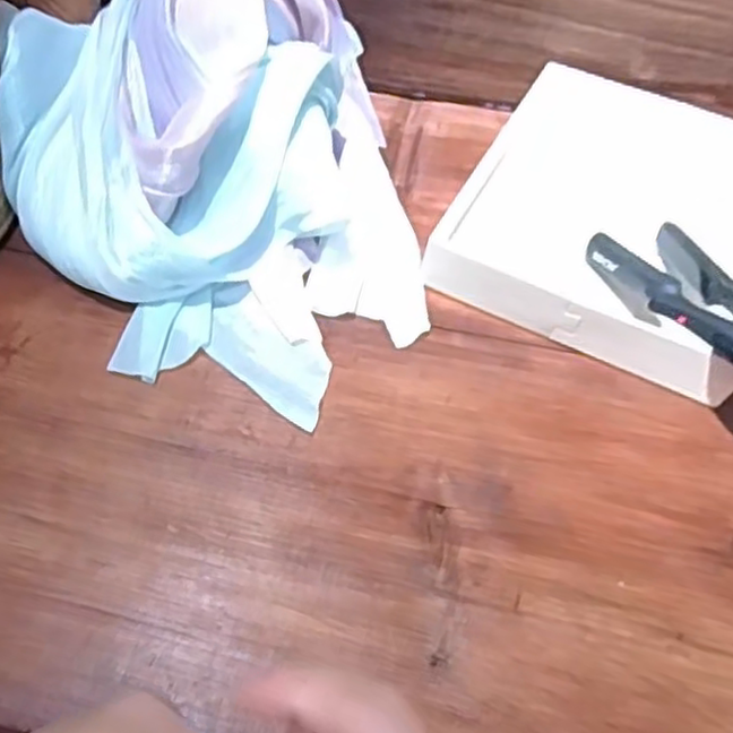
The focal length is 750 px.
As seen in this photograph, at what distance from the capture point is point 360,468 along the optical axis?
0.464m

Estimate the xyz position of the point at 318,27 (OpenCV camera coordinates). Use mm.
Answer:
(-41, -232, 576)

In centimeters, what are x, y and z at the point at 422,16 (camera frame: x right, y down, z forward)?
(3.2, -25.4, 63.4)

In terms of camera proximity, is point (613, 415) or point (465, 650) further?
point (613, 415)

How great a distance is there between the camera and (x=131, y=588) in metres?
0.396

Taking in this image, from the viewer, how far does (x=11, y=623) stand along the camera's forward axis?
14.69 inches

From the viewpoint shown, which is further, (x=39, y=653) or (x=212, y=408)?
(x=212, y=408)

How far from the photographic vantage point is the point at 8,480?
42.2 centimetres

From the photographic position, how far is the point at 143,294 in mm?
499

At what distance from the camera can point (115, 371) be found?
0.477 metres

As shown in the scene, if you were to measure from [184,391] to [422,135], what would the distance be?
306 mm

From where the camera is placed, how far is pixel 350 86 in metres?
0.636

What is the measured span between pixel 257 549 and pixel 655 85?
0.469 meters

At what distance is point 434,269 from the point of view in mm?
539

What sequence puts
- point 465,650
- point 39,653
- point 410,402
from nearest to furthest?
1. point 39,653
2. point 465,650
3. point 410,402

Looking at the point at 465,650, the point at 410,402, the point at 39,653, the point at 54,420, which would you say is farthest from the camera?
the point at 410,402

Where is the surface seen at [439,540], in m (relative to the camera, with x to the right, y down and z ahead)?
(0.040, 0.103, 0.443)

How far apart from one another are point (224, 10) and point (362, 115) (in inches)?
5.75

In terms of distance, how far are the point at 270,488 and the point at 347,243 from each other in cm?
19.6

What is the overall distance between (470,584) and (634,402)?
0.168 metres

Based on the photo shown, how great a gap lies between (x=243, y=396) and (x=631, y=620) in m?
0.257

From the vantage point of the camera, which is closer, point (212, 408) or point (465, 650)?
point (465, 650)

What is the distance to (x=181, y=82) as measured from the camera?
1.696 ft
